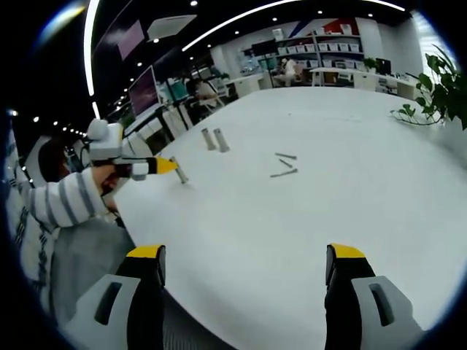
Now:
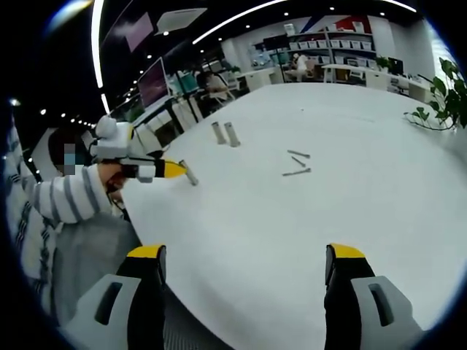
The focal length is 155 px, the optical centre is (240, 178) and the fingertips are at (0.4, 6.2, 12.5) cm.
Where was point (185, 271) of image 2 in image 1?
[182, 274]
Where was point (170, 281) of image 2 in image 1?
[168, 283]
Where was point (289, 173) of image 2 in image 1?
[277, 174]
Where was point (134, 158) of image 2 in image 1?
[127, 158]
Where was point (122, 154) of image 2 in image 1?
[114, 155]
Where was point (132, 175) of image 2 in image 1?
[126, 175]
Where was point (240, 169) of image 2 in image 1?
[230, 173]
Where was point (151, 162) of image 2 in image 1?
[143, 160]
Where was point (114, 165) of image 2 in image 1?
[108, 166]
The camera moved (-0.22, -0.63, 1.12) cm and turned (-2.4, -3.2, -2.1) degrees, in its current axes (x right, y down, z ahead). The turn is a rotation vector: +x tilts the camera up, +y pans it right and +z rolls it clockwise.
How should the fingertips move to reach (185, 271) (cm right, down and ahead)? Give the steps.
In image 1: (182, 274)
Lens distortion: too large to triangulate
Depth by eye ~ 18.3 cm
Right of the camera ~ -7.9 cm
Down from the camera ~ 13.3 cm
Offset = (right, down, depth) - fingertips = (-7.9, 13.3, 18.3) - (0.4, 6.2, 12.5) = (-8.3, 7.1, 5.8) cm
Would the fingertips close on that exact spot? no
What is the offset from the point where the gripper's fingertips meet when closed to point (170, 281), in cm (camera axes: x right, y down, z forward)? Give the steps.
In image 1: (168, 283)
Lens distortion: noticeable, but triangulation still works here
Corrected for the turn = (168, 283) rotated by (2.4, 3.2, 2.1) degrees = (177, 269)
Parallax in y = 269 - 281 = -12 px
Pixels from centre = 269 - 178 = 91 px
Depth = (focal length * move down - pixels from centre * move ahead) / parallax = (155 * (-0.63) - 91 * 1.12) / (-12) = (-97.65 - 101.92) / (-12) = -199.57 / (-12) = 16.6 cm
Right of the camera ~ -9.9 cm
Down from the camera ~ 14.4 cm
Offset = (right, down, depth) - fingertips = (-9.9, 14.4, 16.6) - (0.4, 6.2, 12.5) = (-10.3, 8.2, 4.1) cm
Would the fingertips close on that exact spot? no
